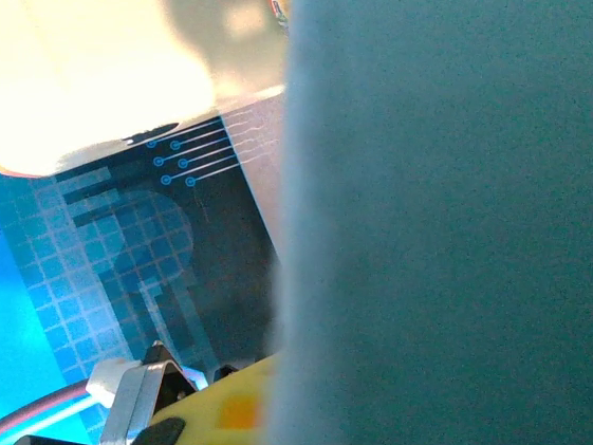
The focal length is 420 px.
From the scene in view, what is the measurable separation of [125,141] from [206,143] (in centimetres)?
50.8

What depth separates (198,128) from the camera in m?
0.784

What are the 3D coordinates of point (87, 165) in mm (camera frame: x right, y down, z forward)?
(-369, -101, 734)

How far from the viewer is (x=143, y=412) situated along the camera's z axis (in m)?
0.172

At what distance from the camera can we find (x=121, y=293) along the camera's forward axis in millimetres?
728

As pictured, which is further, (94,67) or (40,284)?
(40,284)

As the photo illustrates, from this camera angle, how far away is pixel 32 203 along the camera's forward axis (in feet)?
2.333

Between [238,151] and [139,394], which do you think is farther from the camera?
[238,151]

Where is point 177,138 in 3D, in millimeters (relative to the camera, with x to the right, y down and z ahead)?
(-222, -155, 773)

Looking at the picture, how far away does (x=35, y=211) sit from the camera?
0.711m

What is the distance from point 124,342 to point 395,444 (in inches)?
29.69

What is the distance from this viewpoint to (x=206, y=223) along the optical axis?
771 millimetres

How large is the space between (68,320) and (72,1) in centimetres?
62.4

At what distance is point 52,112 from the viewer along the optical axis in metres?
0.223

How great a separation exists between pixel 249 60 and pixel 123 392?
0.198m

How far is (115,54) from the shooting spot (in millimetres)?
229

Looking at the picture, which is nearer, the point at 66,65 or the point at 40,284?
the point at 66,65

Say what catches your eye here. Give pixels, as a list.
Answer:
- blue panel (464, 215)
